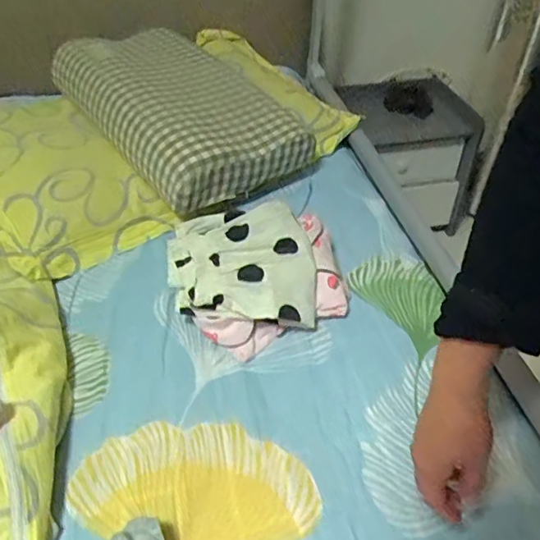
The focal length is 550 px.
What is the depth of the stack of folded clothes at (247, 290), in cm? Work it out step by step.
Edges: (175, 308), (334, 255)
Real size ≈ 24.1 cm
Size in pixels = sqrt((334 - 175)^2 + (308 - 255)^2) = 168 px
Distance from the camera = focal length * real size / size in pixels = 550 * 24.1 / 168 = 78.9 cm
